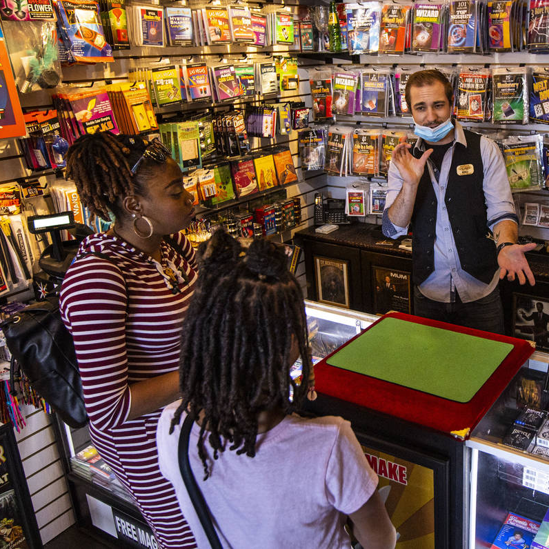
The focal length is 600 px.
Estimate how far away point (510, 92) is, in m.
3.79
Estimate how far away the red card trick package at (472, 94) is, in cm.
388.3
